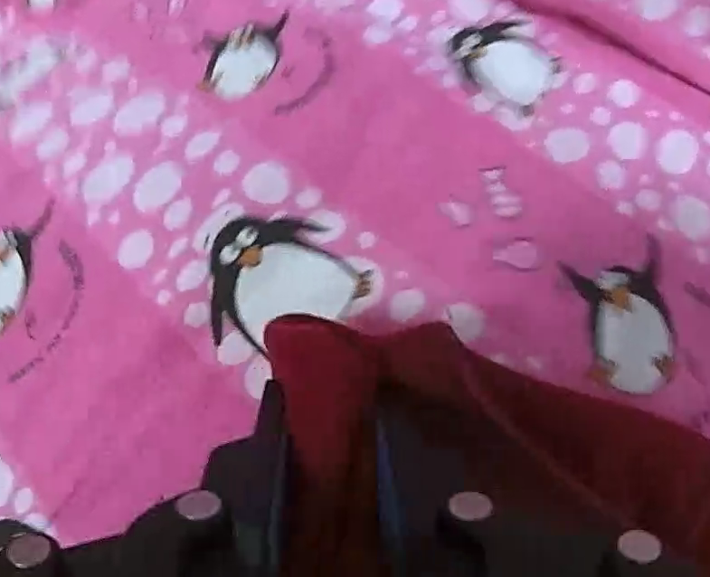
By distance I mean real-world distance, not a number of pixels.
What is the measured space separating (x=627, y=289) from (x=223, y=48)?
0.635ft

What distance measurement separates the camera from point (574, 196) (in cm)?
19.5

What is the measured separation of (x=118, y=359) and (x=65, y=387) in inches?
0.84

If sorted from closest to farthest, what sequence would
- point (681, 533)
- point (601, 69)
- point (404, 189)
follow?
1. point (681, 533)
2. point (404, 189)
3. point (601, 69)

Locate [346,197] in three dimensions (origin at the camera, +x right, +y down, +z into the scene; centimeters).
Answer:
(-0.3, -3.1, 19.0)

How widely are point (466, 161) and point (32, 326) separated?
16.9cm

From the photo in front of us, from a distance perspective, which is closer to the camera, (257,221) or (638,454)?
(638,454)

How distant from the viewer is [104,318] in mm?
170

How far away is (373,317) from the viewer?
0.171 meters

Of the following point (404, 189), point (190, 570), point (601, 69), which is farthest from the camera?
point (601, 69)

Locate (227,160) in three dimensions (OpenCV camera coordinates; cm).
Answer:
(-4.6, -4.7, 19.5)

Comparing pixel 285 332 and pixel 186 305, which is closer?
pixel 285 332

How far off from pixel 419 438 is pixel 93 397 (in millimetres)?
109

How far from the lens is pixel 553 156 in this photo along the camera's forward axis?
0.203 metres

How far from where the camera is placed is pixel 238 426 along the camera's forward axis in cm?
15.5

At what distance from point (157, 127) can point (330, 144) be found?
0.071 metres

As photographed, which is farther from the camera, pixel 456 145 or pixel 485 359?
pixel 456 145

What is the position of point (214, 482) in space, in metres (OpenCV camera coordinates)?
(-0.023, 0.033, 0.088)

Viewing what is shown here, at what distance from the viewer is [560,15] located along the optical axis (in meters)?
0.215

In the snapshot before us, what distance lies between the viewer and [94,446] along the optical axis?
0.152m

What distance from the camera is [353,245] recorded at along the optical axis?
0.598 ft

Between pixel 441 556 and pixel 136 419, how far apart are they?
0.370ft

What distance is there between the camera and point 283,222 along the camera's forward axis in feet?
0.602
